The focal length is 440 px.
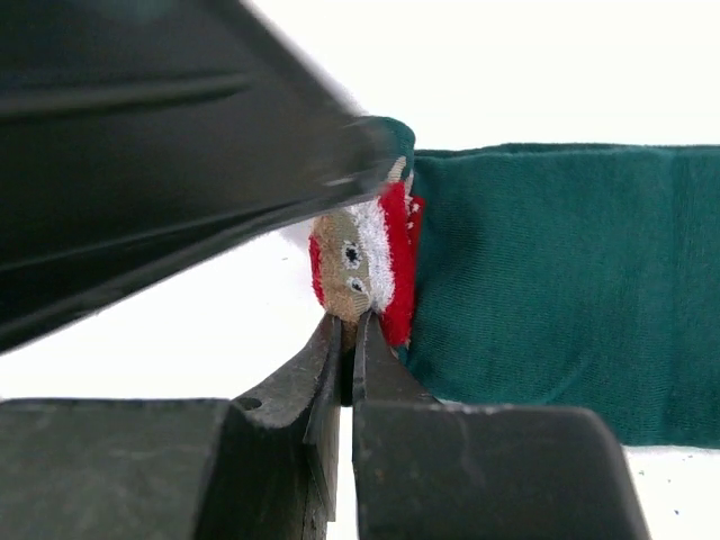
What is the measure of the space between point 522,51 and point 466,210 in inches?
2.33

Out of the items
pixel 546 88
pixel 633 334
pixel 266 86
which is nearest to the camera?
pixel 266 86

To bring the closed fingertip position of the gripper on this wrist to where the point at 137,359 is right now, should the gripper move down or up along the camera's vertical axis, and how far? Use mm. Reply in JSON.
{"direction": "down", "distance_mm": 25}

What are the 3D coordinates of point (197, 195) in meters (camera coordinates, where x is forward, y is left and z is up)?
(0.068, 0.026, 0.011)

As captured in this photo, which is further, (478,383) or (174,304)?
(174,304)

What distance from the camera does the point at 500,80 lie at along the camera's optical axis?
14.9 centimetres

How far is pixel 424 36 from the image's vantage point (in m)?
0.160

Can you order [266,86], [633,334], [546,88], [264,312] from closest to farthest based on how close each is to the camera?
[266,86] → [633,334] → [546,88] → [264,312]

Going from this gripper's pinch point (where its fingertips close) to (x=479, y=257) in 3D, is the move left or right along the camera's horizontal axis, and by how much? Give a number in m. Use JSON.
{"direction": "right", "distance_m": 0.039}

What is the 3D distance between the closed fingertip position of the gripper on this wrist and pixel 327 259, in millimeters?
28

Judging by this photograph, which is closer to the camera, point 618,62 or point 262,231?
point 262,231

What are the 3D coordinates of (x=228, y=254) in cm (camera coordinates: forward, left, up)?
(18.9, 6.0, 0.6)

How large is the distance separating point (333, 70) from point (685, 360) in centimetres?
15.3

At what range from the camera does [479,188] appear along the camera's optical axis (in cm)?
13.7

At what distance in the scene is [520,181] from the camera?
0.135 m

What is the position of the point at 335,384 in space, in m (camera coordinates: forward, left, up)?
(0.093, 0.007, -0.024)

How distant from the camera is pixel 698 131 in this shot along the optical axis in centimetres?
12.8

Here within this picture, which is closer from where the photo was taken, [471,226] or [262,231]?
[262,231]

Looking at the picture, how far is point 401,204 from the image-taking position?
0.427 ft

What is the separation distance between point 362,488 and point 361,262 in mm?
99

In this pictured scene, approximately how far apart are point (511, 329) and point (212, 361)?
12.7 centimetres

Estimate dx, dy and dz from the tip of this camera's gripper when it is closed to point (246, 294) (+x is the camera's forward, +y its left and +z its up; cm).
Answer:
(3.5, 4.6, 0.7)

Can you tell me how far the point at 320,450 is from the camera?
6.7cm

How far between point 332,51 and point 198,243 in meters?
0.133

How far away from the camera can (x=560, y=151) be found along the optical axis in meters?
0.132

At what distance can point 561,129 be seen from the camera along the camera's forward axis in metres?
0.142
